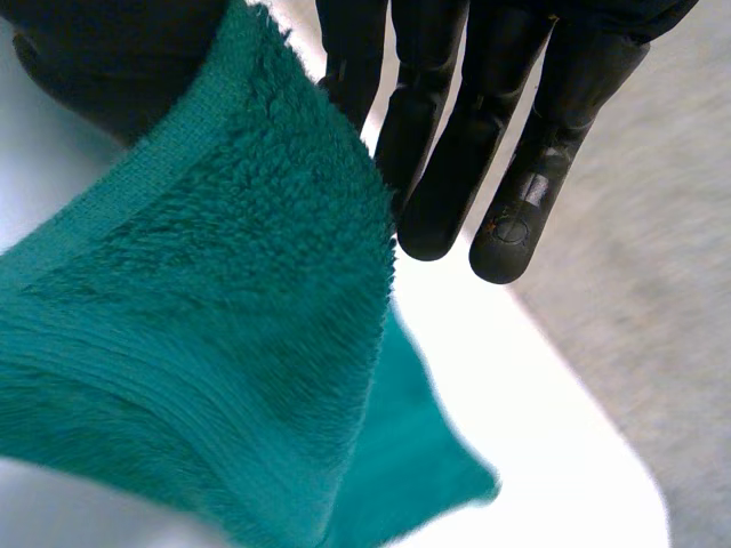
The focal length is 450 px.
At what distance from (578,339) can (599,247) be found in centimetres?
14.2

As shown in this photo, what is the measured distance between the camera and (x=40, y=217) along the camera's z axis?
0.387m

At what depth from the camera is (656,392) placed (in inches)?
24.72

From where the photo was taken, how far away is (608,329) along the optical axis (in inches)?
25.36

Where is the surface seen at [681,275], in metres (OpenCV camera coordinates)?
(0.420, 0.007, 0.585)

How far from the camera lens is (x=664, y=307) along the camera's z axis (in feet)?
1.977

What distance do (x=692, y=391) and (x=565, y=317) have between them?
18.3 centimetres

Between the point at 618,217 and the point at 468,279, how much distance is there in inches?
8.57

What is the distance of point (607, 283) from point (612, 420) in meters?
0.208

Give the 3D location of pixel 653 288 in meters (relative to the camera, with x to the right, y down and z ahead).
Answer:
(0.396, 0.024, 0.604)

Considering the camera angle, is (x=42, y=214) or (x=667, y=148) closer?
(x=42, y=214)

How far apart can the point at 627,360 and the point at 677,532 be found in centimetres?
26.6

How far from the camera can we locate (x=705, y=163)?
55.0cm

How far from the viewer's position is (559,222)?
650 mm

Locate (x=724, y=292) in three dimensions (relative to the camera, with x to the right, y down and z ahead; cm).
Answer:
(46.1, 2.9, 56.5)

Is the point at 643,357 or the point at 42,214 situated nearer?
the point at 42,214

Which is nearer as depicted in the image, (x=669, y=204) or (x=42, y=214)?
(x=42, y=214)

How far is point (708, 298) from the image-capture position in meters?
0.575

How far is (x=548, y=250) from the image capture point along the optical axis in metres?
0.665

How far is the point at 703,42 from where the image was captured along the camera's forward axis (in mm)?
529

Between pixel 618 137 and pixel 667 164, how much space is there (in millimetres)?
69
